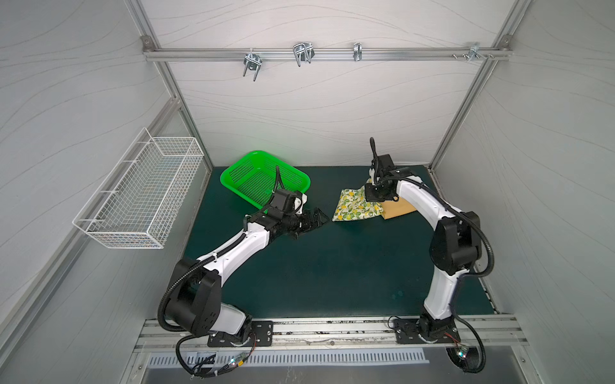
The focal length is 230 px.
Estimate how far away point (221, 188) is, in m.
1.04
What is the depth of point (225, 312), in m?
0.55
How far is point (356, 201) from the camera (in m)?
1.02
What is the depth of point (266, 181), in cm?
117.1
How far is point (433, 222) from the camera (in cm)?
55.9
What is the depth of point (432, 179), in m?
1.22
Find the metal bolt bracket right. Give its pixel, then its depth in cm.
(475, 51), 78.5 cm
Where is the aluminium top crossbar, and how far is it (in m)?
(461, 52), 0.818 m
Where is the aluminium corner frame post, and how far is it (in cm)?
(504, 45), 79.8 cm
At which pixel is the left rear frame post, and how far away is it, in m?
(168, 77), 0.875 m
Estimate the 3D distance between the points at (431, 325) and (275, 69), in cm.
98.9
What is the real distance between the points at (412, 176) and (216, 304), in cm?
57.9
